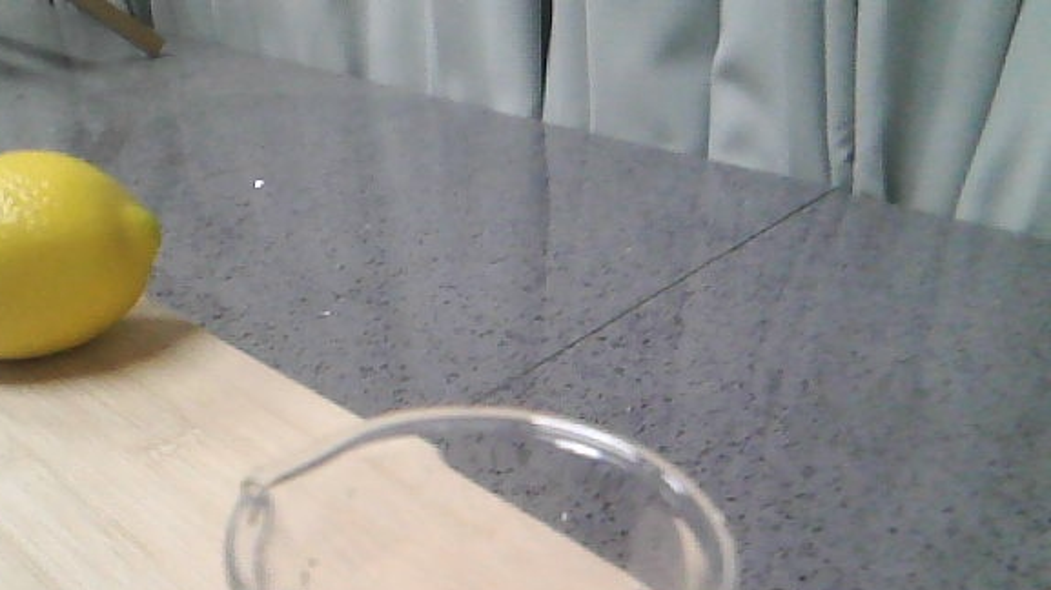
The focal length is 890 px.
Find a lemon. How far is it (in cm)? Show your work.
Position in the image: (20, 250)
Opposite edges: (22, 152), (22, 356)
Apparent span = 356 − 152 = 204 px
Real span ≈ 6.4 cm
Distance = focal length × real span ÷ apparent span = 890 × 6.4 ÷ 204 = 27.9 cm
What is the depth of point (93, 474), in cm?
25.0
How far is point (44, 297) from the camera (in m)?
0.28
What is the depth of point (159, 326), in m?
0.32
